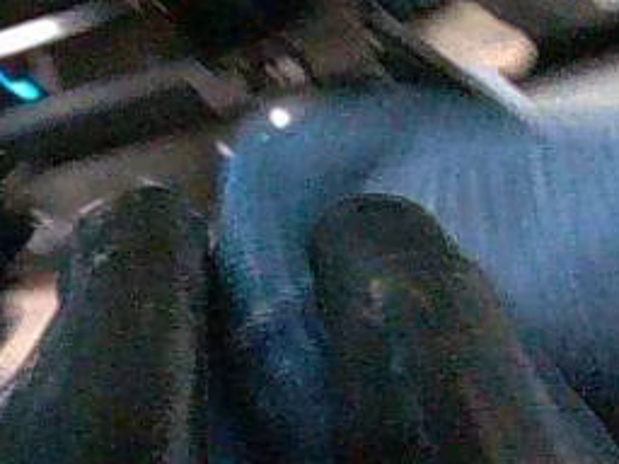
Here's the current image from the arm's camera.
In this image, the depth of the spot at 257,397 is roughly 85 millimetres.
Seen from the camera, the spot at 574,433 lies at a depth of 67 millimetres.
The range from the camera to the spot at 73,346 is 69 millimetres.
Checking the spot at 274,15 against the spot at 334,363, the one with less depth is the spot at 334,363.
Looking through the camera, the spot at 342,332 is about 79 millimetres away.
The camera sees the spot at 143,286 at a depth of 76 millimetres.
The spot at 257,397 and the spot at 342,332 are 12 millimetres apart.
